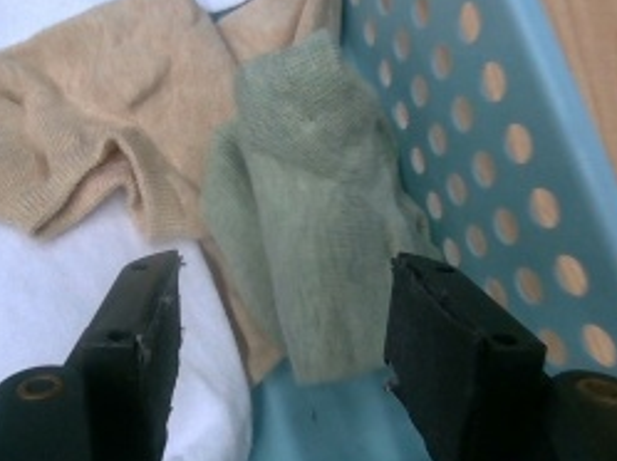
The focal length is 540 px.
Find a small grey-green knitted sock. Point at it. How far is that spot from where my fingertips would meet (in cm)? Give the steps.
Where the fingertips would meet: pixel (274, 303), depth ≈ 11.2 cm
Small grey-green knitted sock: pixel (340, 219), depth ≈ 13.0 cm
Ahead = object depth - fingertip depth = 13.0 - 11.2 = 1.8 cm
Right of the fingertips ≈ 1.7 cm
Down from the fingertips ≈ -1.9 cm
Distance = √(ahead² + right² + down²) = √(1.8² + 1.7² + (-1.9)²) = 3.1 cm
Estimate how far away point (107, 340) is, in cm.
7.4
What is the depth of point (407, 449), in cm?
17.0
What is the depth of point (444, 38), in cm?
13.2
